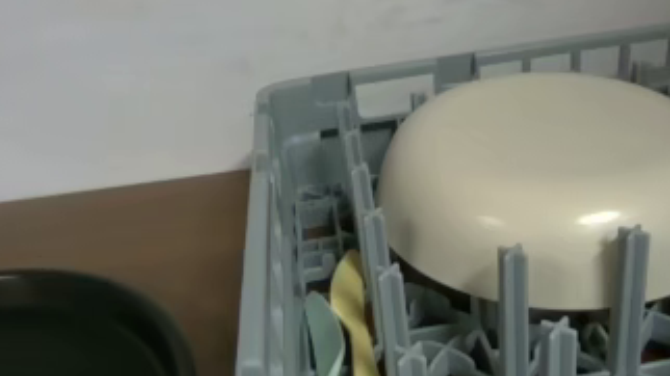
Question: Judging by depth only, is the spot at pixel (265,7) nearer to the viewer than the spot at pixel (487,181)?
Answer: No.

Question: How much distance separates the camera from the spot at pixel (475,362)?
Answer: Seen from the camera, the spot at pixel (475,362) lies at a depth of 34.0 centimetres.

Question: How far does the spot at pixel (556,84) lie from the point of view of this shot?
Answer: The distance from the camera to the spot at pixel (556,84) is 40.2 centimetres.

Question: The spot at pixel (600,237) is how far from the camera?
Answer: The photo places the spot at pixel (600,237) at a depth of 29.9 centimetres.

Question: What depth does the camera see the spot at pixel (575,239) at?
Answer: The distance between the lens and the spot at pixel (575,239) is 30.1 centimetres.

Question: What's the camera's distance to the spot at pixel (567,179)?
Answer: Measured from the camera, the spot at pixel (567,179) is 31.7 centimetres away.

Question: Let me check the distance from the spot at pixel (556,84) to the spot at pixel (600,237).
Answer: The actual distance between the spot at pixel (556,84) and the spot at pixel (600,237) is close to 13.4 centimetres.

